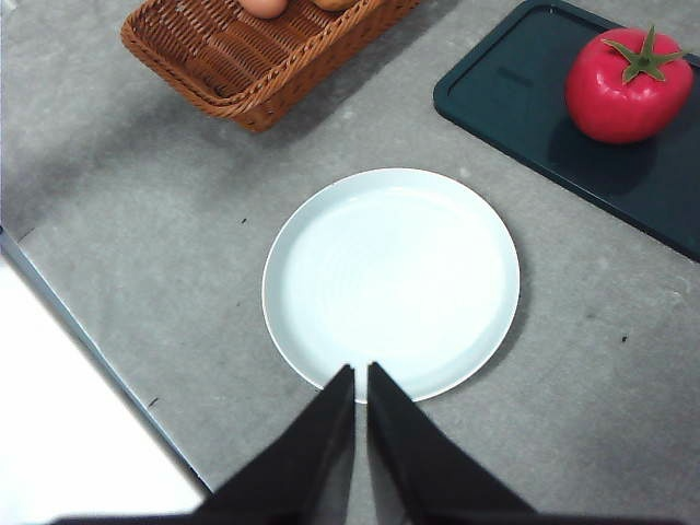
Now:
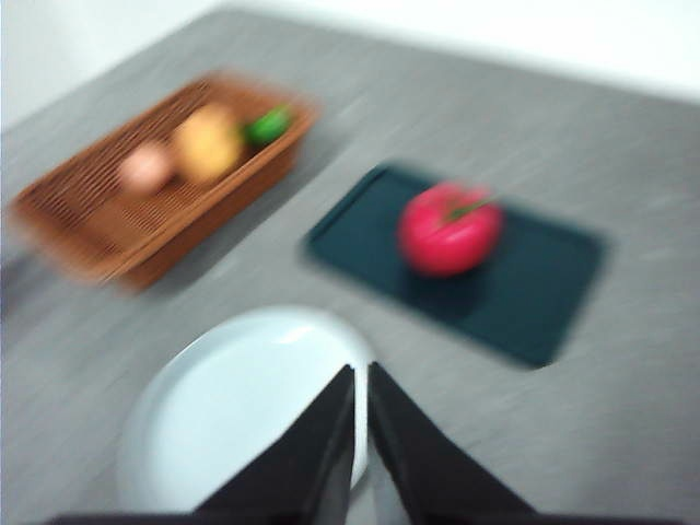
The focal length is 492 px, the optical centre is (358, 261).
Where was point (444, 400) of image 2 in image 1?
[590, 288]
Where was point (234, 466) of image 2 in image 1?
[357, 322]
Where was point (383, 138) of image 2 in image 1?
out of view
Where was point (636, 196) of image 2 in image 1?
out of view
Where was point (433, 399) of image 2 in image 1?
[577, 285]
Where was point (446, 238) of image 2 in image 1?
[630, 96]
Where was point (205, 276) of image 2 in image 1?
[328, 120]
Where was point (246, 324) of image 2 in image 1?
[373, 179]
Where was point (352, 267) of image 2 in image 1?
[496, 123]
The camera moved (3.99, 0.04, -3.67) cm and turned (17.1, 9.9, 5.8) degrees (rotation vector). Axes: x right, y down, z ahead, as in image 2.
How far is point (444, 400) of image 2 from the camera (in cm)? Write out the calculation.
In image 1: (590, 288)
Lens distortion: small
Without the rotation = (590, 288) rotated by (-17.1, -9.9, -5.8) degrees = (511, 416)
Disparity in x = 511 - 444 = 67 px
Pixels from centre = 511 - 358 = 153 px
Depth = (focal length · move right - pixels from centre · move ahead) / disparity = (492 · 3.99 - 153 · (-3.67)) / 67 = (1963.08 - (-561.51)) / 67 = 2524.59 / 67 = 37.7 cm
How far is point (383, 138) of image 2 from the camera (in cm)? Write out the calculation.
In image 1: out of view, so can't triangulate
Estimated depth ≈ 62.0 cm
